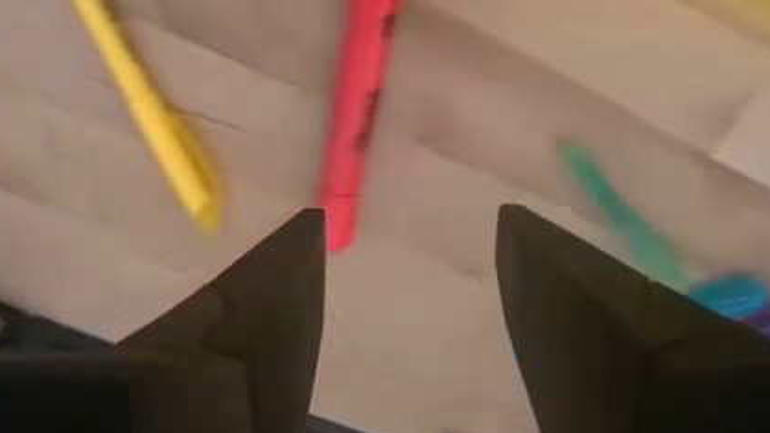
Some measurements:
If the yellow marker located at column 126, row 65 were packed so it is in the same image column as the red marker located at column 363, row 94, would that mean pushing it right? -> yes
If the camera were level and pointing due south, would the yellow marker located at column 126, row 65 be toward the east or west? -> east
